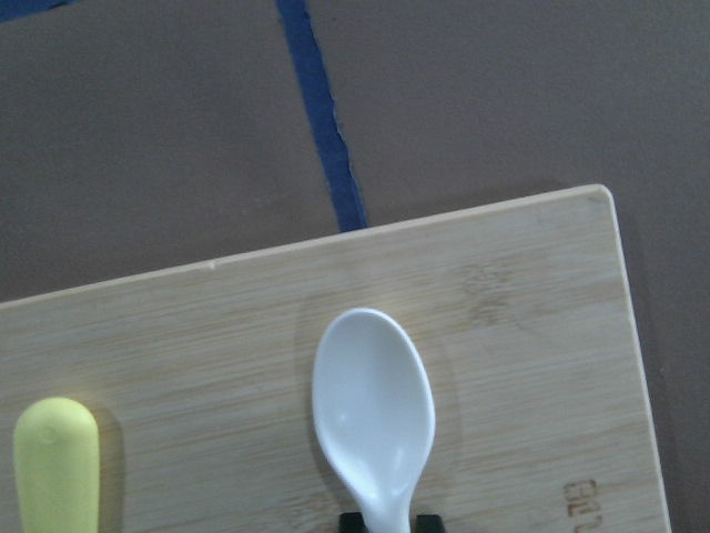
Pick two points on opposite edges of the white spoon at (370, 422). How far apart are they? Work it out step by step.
Physical size ≈ 3.4 cm
Edge pixels: (314, 427), (435, 417)
Size in pixels = √((435 - 314)² + (427 - 417)²) = 121 px
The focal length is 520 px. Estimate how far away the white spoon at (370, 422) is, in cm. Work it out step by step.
Depth = focal length · physical size / size in pixels = 520 · 3.4 / 121 = 14.6 cm
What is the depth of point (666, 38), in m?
0.167
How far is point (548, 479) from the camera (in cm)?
15.3
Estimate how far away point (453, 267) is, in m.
0.150
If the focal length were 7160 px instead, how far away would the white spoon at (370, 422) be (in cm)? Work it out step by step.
Depth = focal length · physical size / size in pixels = 7160 · 3.4 / 121 = 201.2 cm
